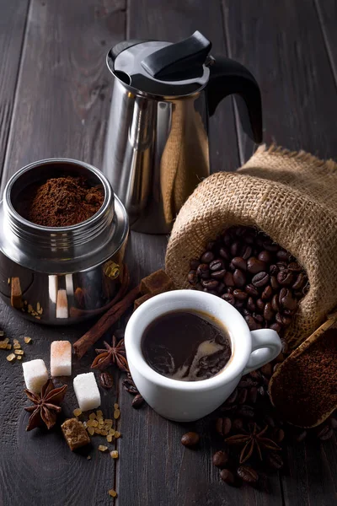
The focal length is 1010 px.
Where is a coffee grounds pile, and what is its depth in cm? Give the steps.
Position in the image: (63, 201)
Edges: (22, 212), (103, 194)
Size in pixels = √((103 - 22)² + (212 - 194)²) = 83 px
Real size ≈ 5.1 cm
Depth = focal length × real size / size in pixels = 1010 × 5.1 / 83 = 62.1 cm
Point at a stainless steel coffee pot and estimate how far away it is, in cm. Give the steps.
Position in the image: (168, 122)
Edges: (132, 228), (198, 31)
Size in pixels = √((198 - 132)² + (228 - 31)²) = 208 px
Real size ≈ 13.7 cm
Depth = focal length × real size / size in pixels = 1010 × 13.7 / 208 = 66.5 cm
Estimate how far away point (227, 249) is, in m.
0.64
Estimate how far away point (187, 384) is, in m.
0.56
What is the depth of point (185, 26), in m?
0.85
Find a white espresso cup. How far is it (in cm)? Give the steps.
Position in the image: (204, 390)
Edges: (131, 373), (276, 334)
Size in pixels = √((276 - 131)² + (373 - 334)²) = 150 px
Real size ≈ 8.6 cm
Depth = focal length × real size / size in pixels = 1010 × 8.6 / 150 = 57.9 cm
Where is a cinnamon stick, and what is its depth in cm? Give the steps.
Position in the image: (104, 323)
Edges: (75, 352), (138, 285)
Size in pixels = √((138 - 75)² + (352 - 285)²) = 92 px
Real size ≈ 5.9 cm
Depth = focal length × real size / size in pixels = 1010 × 5.9 / 92 = 64.8 cm
